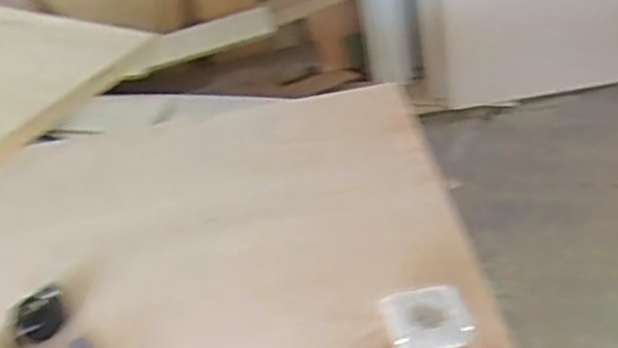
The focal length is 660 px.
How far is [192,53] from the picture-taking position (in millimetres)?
2167

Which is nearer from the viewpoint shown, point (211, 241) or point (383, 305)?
point (383, 305)

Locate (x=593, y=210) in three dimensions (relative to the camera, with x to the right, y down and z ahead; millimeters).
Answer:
(823, 105, 1901)

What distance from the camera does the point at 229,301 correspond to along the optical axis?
0.822m

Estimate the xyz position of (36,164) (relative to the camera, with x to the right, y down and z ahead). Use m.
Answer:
(-0.423, -0.016, 1.035)

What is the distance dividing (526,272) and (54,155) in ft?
4.020

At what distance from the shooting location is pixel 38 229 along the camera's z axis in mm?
933

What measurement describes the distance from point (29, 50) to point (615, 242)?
1529 millimetres

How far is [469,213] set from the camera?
1938 millimetres

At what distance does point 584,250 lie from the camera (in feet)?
5.846

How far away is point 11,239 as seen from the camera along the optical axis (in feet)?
3.013

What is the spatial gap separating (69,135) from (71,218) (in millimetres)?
196

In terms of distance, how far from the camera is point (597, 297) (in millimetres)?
1650

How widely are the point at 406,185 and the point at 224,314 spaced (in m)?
0.312

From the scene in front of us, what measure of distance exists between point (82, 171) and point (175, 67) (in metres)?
1.289

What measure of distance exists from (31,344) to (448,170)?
1.548 meters

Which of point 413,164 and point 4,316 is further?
point 413,164

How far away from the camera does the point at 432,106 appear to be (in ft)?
7.882

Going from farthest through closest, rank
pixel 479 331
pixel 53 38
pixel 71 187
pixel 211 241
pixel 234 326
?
pixel 53 38 > pixel 71 187 > pixel 211 241 > pixel 234 326 > pixel 479 331

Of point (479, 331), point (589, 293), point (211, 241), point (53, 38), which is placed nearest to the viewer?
point (479, 331)

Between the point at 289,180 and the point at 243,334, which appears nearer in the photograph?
the point at 243,334

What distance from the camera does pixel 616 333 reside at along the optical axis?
1.578 meters

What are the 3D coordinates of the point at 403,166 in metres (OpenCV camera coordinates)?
(0.138, -0.011, 0.957)
